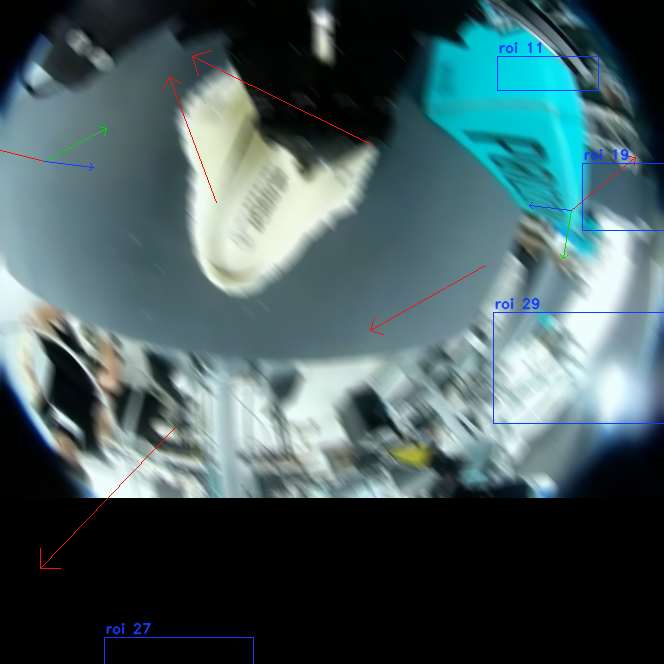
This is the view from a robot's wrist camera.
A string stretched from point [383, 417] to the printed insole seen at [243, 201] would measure 215.8 cm.
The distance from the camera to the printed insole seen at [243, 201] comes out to 15.6 cm.
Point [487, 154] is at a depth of 21.5 cm.
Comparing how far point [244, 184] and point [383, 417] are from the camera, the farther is point [383, 417].
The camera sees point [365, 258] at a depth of 25.0 cm.
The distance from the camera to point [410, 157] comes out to 21.9 cm.
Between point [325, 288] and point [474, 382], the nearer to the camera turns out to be point [325, 288].
